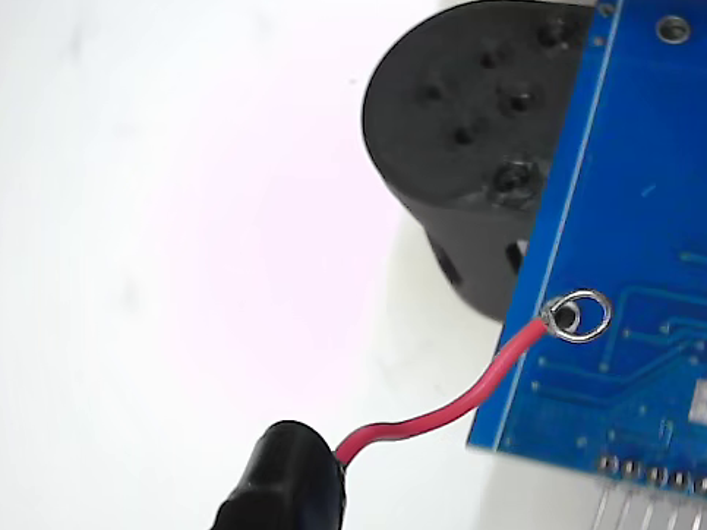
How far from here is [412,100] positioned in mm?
243

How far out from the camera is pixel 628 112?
0.22m

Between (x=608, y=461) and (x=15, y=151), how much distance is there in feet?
0.93

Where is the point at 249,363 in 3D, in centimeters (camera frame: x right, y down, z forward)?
(-3.3, 3.1, 31.6)

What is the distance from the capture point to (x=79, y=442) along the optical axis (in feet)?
1.06

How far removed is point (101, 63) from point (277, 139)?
3.75 inches

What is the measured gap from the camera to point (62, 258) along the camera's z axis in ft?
1.17

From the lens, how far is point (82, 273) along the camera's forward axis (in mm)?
350

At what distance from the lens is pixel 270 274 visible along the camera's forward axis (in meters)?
0.33

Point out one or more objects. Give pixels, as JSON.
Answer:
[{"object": "ring", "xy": [581, 316]}]

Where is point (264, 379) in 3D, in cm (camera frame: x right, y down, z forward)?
(-2.8, 3.6, 31.2)

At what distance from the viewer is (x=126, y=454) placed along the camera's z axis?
316 millimetres

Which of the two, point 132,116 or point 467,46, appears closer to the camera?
point 467,46

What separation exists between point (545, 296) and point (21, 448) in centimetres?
20.6

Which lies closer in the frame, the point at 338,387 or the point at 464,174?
the point at 464,174

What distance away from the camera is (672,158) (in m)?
0.21

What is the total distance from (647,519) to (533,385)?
8.1cm
